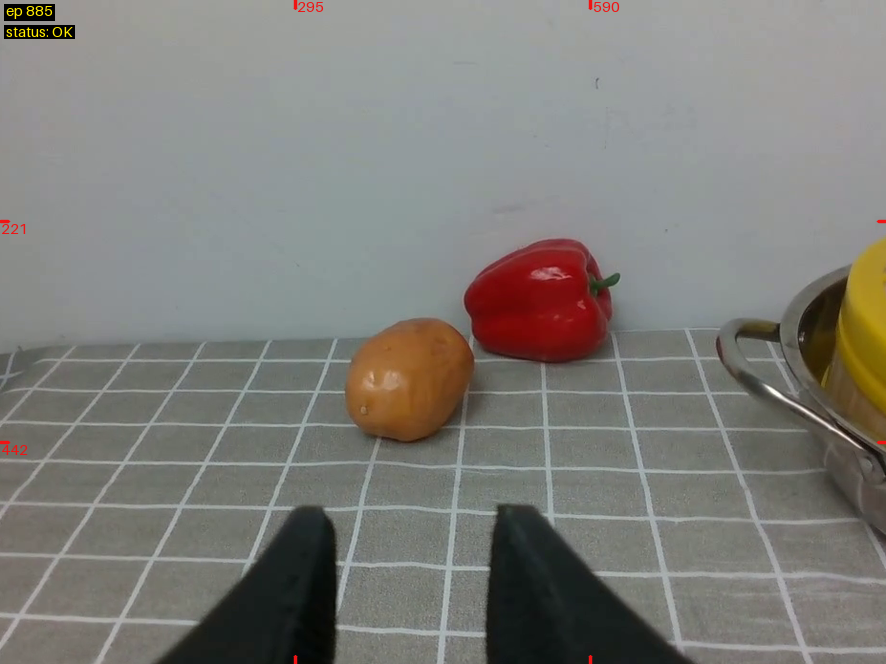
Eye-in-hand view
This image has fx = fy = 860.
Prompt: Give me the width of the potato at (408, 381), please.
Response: About 7 centimetres.

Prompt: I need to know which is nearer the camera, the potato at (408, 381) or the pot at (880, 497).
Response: The pot.

